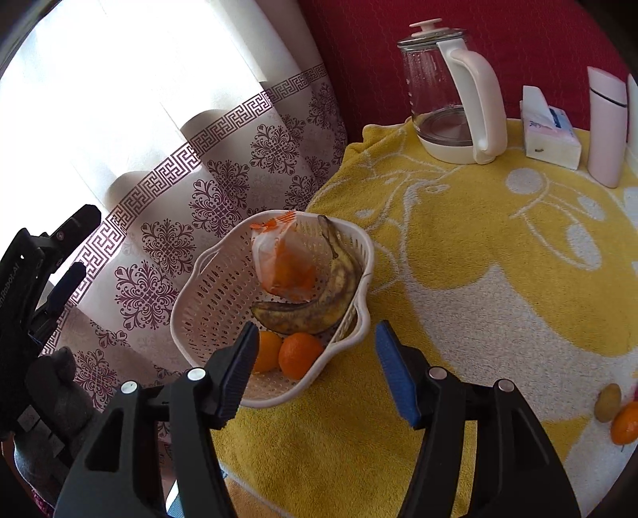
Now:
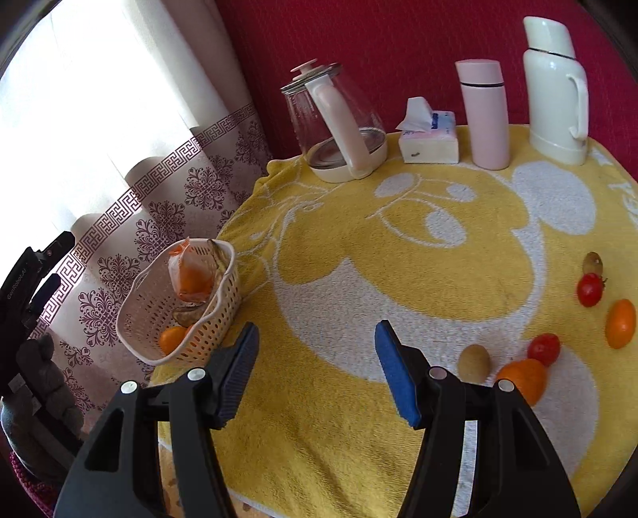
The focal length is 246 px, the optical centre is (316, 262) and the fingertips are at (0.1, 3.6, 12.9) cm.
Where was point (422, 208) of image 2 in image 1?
[563, 217]
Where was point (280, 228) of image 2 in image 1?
[400, 209]
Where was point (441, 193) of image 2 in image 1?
[575, 203]
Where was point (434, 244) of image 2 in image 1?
[577, 263]
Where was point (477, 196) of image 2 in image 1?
[605, 216]
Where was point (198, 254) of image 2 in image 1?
[301, 233]
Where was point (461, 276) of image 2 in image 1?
[600, 305]
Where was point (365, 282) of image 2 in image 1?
[520, 298]
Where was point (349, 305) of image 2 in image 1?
[506, 326]
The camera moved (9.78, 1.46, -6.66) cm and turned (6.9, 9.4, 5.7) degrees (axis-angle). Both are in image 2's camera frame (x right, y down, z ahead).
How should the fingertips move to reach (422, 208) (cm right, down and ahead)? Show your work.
Same point in image 1: (563, 217)
Lens distortion: too large to triangulate
Estimated depth ~ 26.5 cm
Right of the camera ~ 12.4 cm
Down from the camera ~ -6.4 cm
From the fingertips = (right, down, depth) - fingertips = (12.4, -6.4, 26.5) - (0.1, 3.6, 12.9) = (12.3, -10.0, 13.6) cm
Between the fingers? no
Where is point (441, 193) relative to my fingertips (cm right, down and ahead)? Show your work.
Same point in image 1: (575, 203)
Lens distortion: too large to triangulate
Estimated depth ~ 26.8 cm
Right of the camera ~ 15.4 cm
Down from the camera ~ -8.6 cm
From the fingertips = (right, down, depth) - fingertips = (15.4, -8.6, 26.8) - (0.1, 3.6, 12.9) = (15.3, -12.2, 13.9) cm
Between the fingers? no
